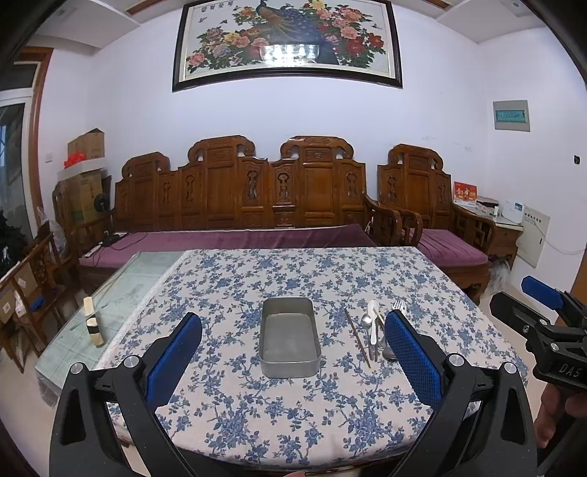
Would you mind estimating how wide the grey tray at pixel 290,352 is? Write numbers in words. One hundred thirty-six millimetres.
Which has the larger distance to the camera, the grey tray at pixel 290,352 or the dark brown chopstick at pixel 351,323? The dark brown chopstick.
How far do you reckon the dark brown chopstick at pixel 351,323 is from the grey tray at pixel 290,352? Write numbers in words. One hundred seventy-eight millimetres.
